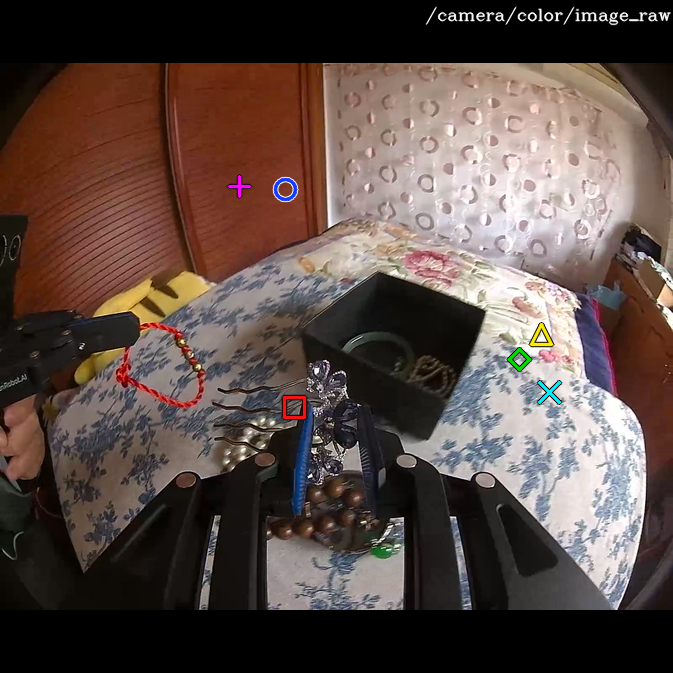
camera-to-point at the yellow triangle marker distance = 0.697 m.
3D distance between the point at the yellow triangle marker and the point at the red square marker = 0.902 m.
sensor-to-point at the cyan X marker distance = 0.207 m.
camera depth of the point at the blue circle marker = 1.051 m.
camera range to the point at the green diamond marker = 0.245 m.
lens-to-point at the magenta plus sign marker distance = 0.840 m.
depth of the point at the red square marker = 0.221 m.
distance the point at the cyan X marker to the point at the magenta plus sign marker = 1.122 m.
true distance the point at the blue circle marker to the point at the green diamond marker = 1.196 m.
